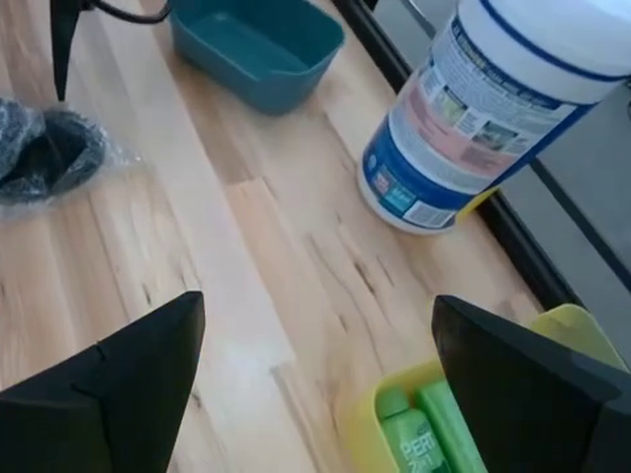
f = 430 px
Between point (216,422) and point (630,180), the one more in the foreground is point (216,422).
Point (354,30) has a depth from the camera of fifty centimetres.
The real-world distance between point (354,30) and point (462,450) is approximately forty-four centimetres.
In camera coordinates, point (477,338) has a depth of nine centimetres.
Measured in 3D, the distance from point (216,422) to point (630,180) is two hundred forty centimetres.
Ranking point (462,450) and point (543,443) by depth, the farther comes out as point (462,450).
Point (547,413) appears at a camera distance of seven centimetres.
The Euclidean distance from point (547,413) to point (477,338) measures two centimetres.
